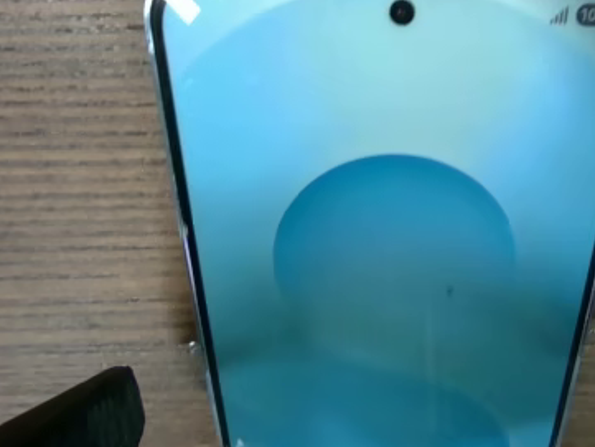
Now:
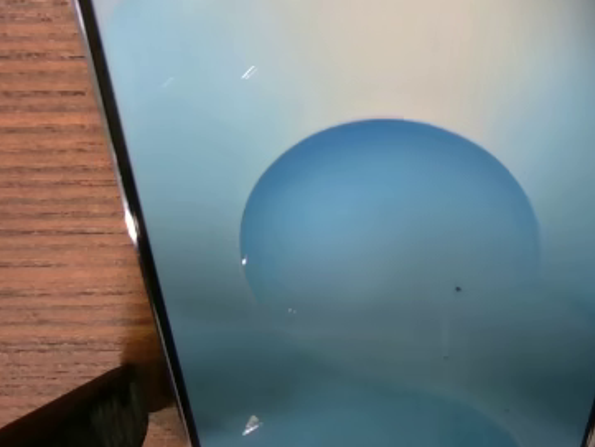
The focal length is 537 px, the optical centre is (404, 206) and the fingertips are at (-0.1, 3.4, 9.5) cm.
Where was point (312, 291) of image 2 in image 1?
[329, 293]
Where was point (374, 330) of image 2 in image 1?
[380, 326]
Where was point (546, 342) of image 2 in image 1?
[522, 335]
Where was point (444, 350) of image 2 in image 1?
[435, 345]
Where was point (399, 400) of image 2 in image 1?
[400, 387]
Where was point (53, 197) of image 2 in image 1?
[112, 218]
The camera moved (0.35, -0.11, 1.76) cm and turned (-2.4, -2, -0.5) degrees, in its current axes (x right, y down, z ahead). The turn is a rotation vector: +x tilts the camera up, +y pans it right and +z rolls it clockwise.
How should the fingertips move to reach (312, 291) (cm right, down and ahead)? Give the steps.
In image 1: (329, 293)
Lens distortion: small
With the camera's turn undone = (329, 293) rotated by (2.4, 2, 0.5) degrees = (348, 269)
Shift in x = 348 − 312 = 36 px
Pixels from centre = 348 − 404 = -56 px
Depth = (focal length × move right − pixels from centre × move ahead) / shift = (537 × 0.35 − (-56) × 1.76) / 36 = (187.95 − (-98.56)) / 36 = 286.51 / 36 = 8.0 cm
Right of the camera = (x − centre x) × depth / focal length = (312 − 404) × 8.0 / 537 = -1.4 cm
Down from the camera = (y − centre y) × depth / focal length = (291 − 206) × 8.0 / 537 = 1.3 cm
Offset = (right, down, depth) − fingertips = (-1.4, 1.3, 8.0) − (-0.1, 3.4, 9.5) = (-1.3, -2.1, -1.5) cm
Between the fingers? no
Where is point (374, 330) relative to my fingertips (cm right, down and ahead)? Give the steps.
In image 1: (380, 326)
Lens distortion: small
With the camera's turn undone = (380, 326) rotated by (2.4, 2, 0.5) degrees = (398, 302)
Shift in y = 302 − 330 = -28 px
Pixels from centre = 302 − 206 = 96 px
Depth = (focal length × move down − pixels from centre × move ahead) / shift = (537 × (-0.11) − 96 × 1.76) / (-28) = (-59.07 − 168.96) / (-28) = -228.03 / (-28) = 8.1 cm
Right of the camera = (x − centre x) × depth / focal length = (374 − 404) × 8.1 / 537 = -0.5 cm
Down from the camera = (y − centre y) × depth / focal length = (330 − 206) × 8.1 / 537 = 1.9 cm
Offset = (right, down, depth) − fingertips = (-0.5, 1.9, 8.1) − (-0.1, 3.4, 9.5) = (-0.4, -1.5, -1.4) cm
Between the fingers? no
